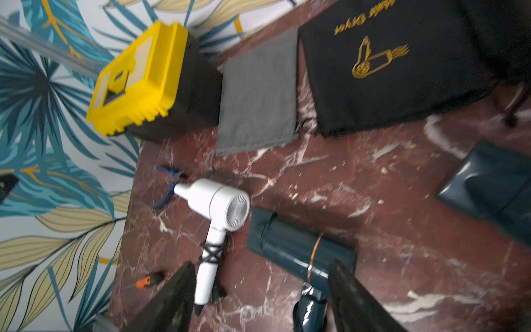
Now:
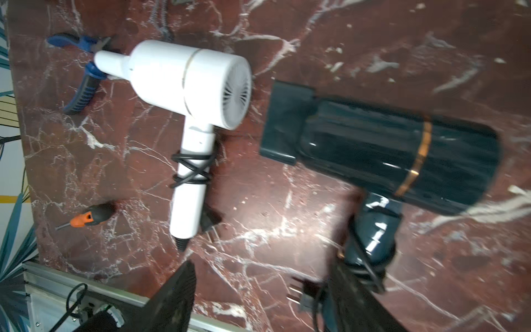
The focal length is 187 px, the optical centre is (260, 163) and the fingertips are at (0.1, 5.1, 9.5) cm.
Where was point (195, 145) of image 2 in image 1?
[213, 238]
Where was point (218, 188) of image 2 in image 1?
[227, 269]
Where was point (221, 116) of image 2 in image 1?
[226, 224]
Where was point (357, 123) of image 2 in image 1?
[287, 236]
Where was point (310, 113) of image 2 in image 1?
[267, 227]
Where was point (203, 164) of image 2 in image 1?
[216, 251]
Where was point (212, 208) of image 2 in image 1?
[222, 284]
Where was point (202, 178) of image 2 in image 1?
[214, 261]
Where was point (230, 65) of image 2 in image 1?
[233, 197]
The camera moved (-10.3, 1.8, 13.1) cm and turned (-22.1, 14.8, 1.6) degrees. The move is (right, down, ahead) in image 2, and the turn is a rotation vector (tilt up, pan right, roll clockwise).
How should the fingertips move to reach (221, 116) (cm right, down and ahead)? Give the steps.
In image 1: (226, 224)
Lens distortion: small
With the camera's turn undone = (226, 224) rotated by (22.1, -14.8, -1.6) degrees = (176, 153)
Shift in x = 176 - 221 = -45 px
Pixels from centre = 176 - 260 = -84 px
Depth = (focal length * move right - pixels from centre * move ahead) / shift = (187 * (-10.3) - (-84) * 13.1) / (-45) = (-1926.1 - (-1100.4)) / (-45) = -825.7 / (-45) = 18.3 cm
Right of the camera ~ -3.9 cm
Down from the camera ~ -4.3 cm
Offset = (right, down, depth) - fingertips = (-3.9, -4.3, 18.3) - (0.1, 5.1, 9.5) = (-4.0, -9.4, 8.8) cm
Between the fingers? no
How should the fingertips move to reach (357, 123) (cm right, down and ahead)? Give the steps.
In image 1: (287, 236)
Lens distortion: small
With the camera's turn undone = (287, 236) rotated by (22.1, -14.8, -1.6) degrees = (239, 160)
Shift in x = 239 - 357 = -118 px
Pixels from centre = 239 - 260 = -21 px
Depth = (focal length * move right - pixels from centre * move ahead) / shift = (187 * (-10.3) - (-21) * 13.1) / (-118) = (-1926.1 - (-275.1)) / (-118) = -1651 / (-118) = 14.0 cm
Right of the camera ~ 7.2 cm
Down from the camera ~ -2.8 cm
Offset = (right, down, depth) - fingertips = (7.2, -2.8, 14.0) - (0.1, 5.1, 9.5) = (7.1, -7.9, 4.5) cm
Between the fingers? no
